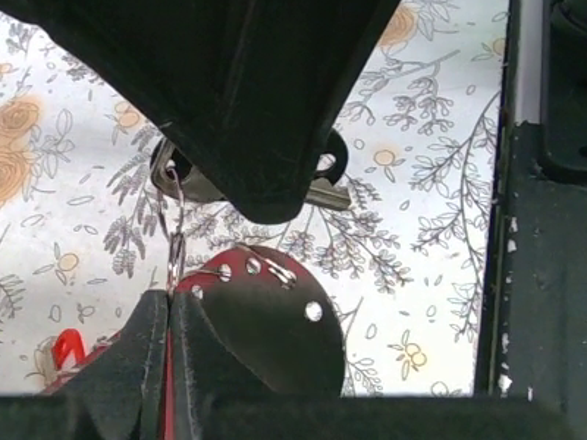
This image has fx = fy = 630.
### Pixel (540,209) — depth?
Estimated at 0.270 m.

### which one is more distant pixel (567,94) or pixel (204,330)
That's pixel (567,94).

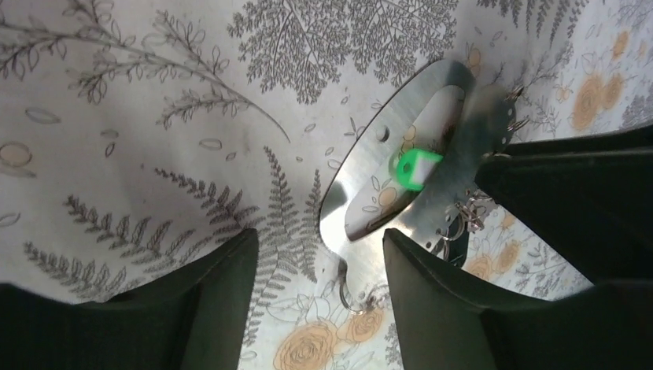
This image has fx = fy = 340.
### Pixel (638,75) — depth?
Estimated at 0.310 m.

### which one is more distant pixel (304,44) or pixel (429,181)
That's pixel (429,181).

